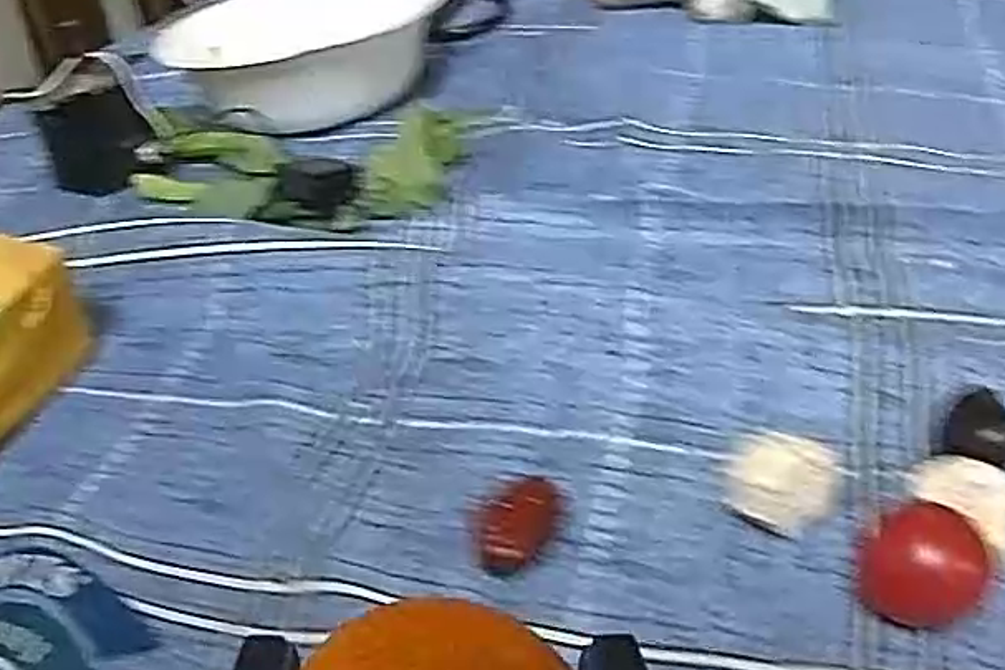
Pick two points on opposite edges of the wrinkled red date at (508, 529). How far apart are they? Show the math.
Real size ≈ 2.7 cm
Edges: (477, 554), (558, 491)
Apparent size = √((558 − 477)² + (554 − 491)²) = 103 px
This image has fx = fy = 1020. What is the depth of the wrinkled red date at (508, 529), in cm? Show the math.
Depth = focal length × real size ÷ apparent size = 1020 × 2.7 ÷ 103 = 26.7 cm
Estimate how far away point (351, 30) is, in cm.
53.3
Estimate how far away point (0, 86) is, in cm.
154.8
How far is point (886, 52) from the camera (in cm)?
47.3
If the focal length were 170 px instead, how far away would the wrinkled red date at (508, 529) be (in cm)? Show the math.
Depth = focal length × real size ÷ apparent size = 170 × 2.7 ÷ 103 = 4.5 cm
